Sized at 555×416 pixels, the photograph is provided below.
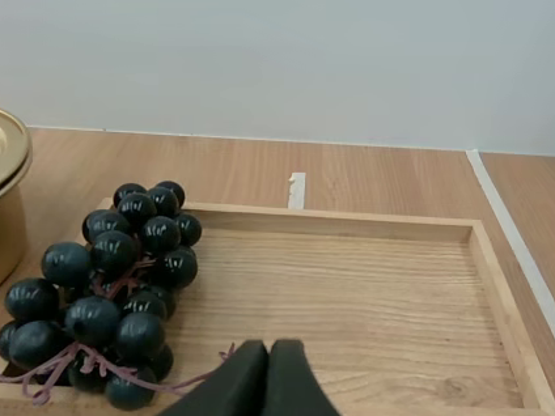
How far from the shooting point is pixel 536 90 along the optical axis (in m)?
0.439

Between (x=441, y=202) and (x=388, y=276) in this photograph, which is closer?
(x=388, y=276)

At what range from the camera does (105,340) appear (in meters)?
0.216

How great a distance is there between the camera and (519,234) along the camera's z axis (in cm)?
36.5

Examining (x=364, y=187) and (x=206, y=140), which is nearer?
(x=364, y=187)

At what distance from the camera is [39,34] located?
45.5 cm

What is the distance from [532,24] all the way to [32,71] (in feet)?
1.426

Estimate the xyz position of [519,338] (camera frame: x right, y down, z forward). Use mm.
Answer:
(127, 69, 254)

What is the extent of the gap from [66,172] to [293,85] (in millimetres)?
206

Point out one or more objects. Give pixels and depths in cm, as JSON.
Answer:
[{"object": "grapes", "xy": [111, 287], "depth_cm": 24.9}]

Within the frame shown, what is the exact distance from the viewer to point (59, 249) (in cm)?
24.0

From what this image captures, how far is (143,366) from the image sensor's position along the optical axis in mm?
217

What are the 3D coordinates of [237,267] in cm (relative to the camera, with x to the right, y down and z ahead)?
(-2.4, 3.8, 32.3)

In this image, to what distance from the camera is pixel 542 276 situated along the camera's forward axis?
1.069 feet

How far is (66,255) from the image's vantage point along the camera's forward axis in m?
0.238

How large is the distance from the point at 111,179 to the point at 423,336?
0.279 meters

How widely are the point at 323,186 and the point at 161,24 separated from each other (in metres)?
0.192

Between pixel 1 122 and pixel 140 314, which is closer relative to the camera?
pixel 140 314
